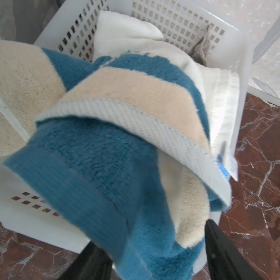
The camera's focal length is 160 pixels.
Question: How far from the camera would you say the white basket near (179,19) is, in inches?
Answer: I'd say 10.5 inches.

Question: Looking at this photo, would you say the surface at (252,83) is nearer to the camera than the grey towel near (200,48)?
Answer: no

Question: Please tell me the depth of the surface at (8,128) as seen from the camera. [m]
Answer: It's about 0.165 metres away.

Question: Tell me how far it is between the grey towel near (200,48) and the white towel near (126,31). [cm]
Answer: Just about 12.1 centimetres.

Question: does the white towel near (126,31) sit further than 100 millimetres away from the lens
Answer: yes

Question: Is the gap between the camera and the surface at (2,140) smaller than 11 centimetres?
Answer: no

